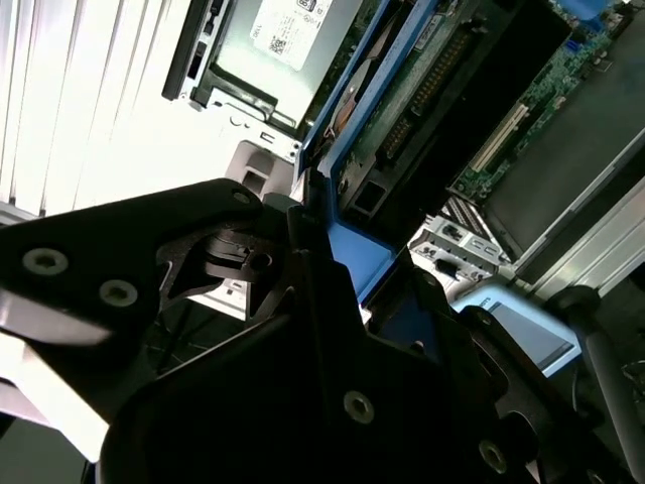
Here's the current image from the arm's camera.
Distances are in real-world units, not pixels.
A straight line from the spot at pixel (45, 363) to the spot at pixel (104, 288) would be 1.4 cm long.
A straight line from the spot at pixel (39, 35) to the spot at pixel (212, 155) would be 21.8 cm long.
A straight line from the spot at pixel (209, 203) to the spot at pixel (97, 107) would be 46.2 cm long.
